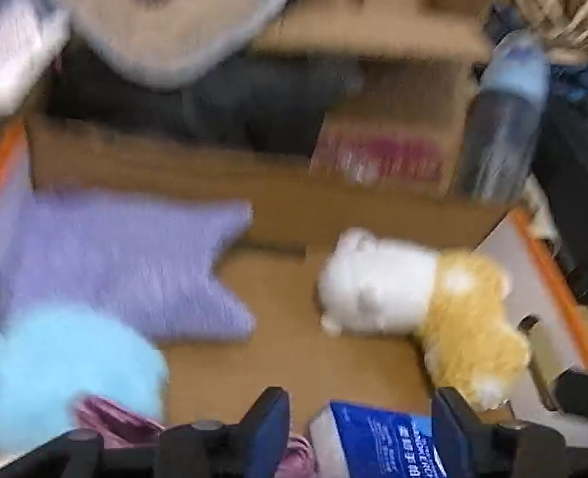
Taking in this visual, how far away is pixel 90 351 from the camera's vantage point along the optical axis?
0.248 meters

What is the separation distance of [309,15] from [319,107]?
0.421 ft

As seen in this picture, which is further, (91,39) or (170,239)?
(91,39)

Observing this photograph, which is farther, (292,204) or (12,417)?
(292,204)

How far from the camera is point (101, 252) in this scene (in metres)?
0.303

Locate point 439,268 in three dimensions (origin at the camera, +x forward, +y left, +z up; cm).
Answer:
(33.5, -8.7, -1.7)

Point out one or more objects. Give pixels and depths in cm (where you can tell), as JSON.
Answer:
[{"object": "purple star cushion", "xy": [121, 264], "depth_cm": 30.0}, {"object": "box stand open cardboard boxes", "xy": [381, 117], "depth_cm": 52.2}, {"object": "blue tissue pack", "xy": [389, 464], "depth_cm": 23.8}, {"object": "light blue fluffy toy", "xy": [61, 370], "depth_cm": 23.6}, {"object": "water bottle", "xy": [503, 117]}]

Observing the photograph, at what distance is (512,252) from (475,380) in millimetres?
111

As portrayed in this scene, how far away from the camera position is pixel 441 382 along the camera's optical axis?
0.308m

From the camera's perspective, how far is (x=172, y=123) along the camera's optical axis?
369 mm

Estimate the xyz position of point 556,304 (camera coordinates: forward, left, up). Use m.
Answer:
(0.321, -0.159, -0.039)

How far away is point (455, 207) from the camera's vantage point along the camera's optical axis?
37.6 centimetres

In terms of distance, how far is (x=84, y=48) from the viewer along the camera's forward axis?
0.388m

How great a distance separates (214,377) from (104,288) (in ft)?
0.246

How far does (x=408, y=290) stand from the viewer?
0.326 m

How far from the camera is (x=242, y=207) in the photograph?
341mm

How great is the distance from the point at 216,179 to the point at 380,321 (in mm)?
128

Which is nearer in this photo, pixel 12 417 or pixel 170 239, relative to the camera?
pixel 12 417
